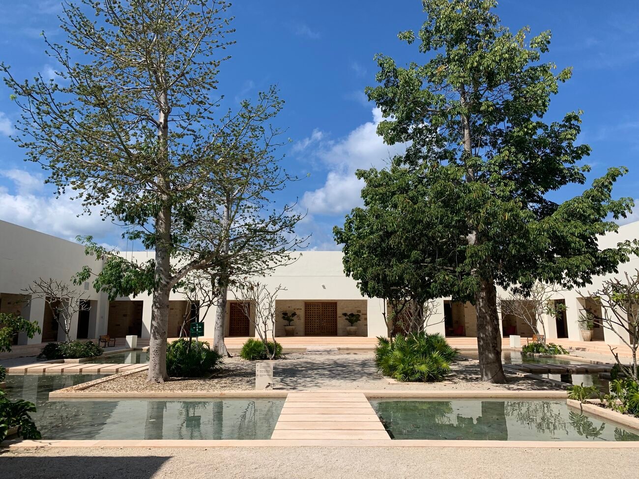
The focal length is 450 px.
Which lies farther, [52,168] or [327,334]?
[327,334]

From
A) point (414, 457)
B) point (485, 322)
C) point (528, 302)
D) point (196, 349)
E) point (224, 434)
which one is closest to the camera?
point (414, 457)

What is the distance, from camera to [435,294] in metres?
10.4

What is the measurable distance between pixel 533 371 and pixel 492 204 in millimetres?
6819

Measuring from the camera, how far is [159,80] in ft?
36.1

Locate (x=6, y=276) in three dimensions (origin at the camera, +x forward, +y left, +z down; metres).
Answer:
(18.48, 12.91, 1.54)

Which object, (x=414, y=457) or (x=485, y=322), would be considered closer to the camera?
(x=414, y=457)

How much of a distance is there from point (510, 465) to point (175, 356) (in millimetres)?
9336

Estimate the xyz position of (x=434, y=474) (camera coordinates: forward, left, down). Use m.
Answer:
(4.48, -1.15, 2.35)

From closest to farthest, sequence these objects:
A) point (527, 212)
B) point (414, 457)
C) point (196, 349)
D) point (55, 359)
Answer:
point (414, 457) < point (527, 212) < point (196, 349) < point (55, 359)

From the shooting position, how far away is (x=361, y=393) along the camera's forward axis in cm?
888

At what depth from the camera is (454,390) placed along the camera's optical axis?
32.0 feet

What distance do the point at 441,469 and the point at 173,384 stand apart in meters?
7.58

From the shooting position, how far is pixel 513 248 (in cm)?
876

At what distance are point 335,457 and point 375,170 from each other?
869 centimetres

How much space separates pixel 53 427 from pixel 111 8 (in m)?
8.80

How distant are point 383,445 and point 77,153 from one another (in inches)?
329

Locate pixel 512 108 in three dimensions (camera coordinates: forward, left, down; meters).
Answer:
(10.45, -4.50, -3.05)

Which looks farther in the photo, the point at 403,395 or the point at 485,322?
the point at 485,322

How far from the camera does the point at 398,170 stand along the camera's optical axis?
12.0m

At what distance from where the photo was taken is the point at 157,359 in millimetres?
10797

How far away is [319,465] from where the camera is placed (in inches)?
188

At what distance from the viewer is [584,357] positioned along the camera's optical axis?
17078 mm
